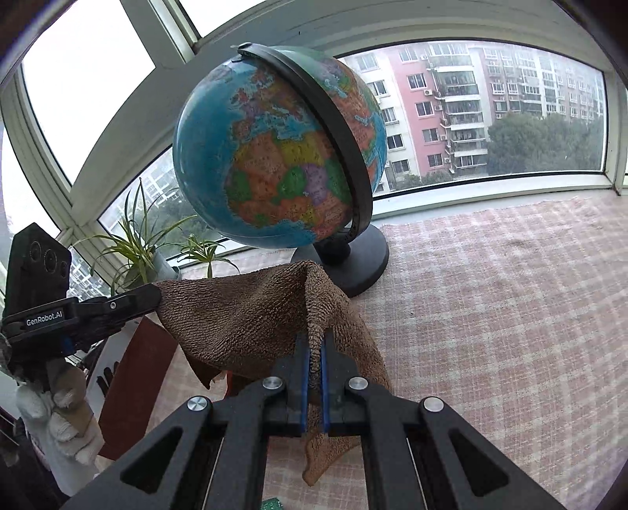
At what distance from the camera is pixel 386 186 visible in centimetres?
42.9

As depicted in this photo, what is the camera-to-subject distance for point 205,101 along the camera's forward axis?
144 mm

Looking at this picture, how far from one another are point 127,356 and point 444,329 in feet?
1.65

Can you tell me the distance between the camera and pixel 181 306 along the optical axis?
152 mm

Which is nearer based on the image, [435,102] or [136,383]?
[435,102]

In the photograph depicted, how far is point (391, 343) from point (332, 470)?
0.17m

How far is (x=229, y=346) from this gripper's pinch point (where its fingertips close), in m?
0.06

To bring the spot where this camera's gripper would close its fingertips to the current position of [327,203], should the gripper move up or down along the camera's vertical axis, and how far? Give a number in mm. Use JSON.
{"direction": "up", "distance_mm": 94}

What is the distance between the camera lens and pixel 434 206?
0.40m

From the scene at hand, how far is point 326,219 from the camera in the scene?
0.698 ft

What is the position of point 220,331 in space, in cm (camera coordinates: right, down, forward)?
(-6.1, 3.9, 14.6)

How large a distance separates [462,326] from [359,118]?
25.1cm

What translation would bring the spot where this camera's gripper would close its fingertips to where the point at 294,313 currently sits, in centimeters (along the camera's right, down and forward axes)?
(-1.2, -1.4, 0.2)

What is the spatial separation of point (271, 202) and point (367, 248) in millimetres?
233

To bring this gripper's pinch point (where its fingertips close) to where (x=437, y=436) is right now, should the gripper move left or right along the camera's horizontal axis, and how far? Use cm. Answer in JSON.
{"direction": "right", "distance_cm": 3.2}

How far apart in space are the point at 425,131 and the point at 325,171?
293 mm

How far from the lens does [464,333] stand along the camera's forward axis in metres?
0.24

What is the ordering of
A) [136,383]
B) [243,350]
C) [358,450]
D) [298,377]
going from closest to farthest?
1. [298,377]
2. [243,350]
3. [358,450]
4. [136,383]

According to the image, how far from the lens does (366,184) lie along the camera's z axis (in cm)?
18.4

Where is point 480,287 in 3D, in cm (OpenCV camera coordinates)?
(22.0, 2.0, 26.8)

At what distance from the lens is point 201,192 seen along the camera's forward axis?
185 millimetres

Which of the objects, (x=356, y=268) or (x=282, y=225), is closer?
(x=282, y=225)

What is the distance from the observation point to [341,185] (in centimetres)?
18.6

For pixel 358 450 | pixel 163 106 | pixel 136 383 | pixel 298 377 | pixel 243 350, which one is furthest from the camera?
pixel 136 383

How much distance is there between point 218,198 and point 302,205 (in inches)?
2.80

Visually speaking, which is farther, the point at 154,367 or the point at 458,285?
the point at 154,367

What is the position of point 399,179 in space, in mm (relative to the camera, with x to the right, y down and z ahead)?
(159, -176, 412)
